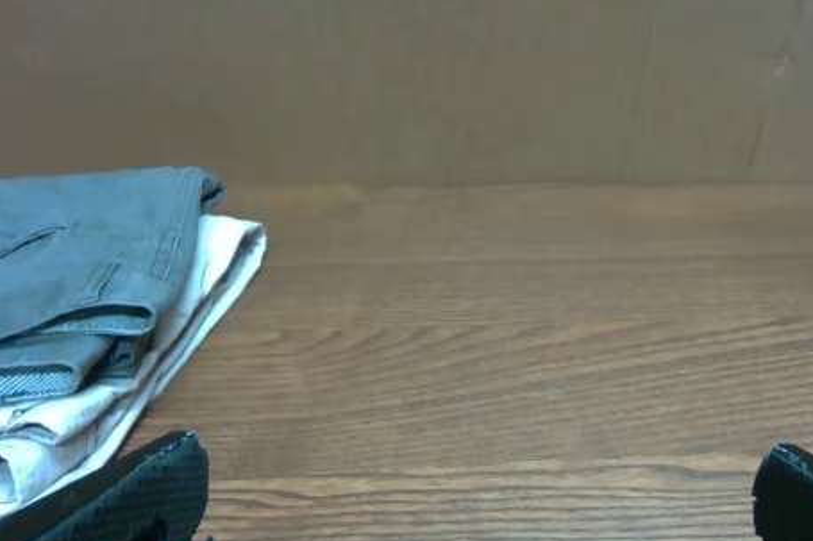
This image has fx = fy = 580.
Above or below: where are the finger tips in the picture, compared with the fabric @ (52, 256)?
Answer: below
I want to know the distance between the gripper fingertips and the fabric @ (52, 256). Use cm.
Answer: 33.0
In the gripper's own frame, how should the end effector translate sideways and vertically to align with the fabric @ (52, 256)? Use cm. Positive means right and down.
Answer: (-24.1, 6.6)
